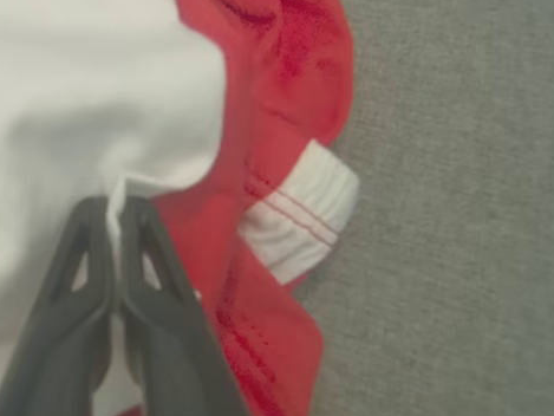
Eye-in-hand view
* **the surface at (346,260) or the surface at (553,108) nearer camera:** surface at (346,260)
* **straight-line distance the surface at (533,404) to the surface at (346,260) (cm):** 5.1
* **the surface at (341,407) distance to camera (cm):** 14.8
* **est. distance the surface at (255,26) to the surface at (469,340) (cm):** 9.4
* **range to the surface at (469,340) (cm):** 15.6
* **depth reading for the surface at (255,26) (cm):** 15.5
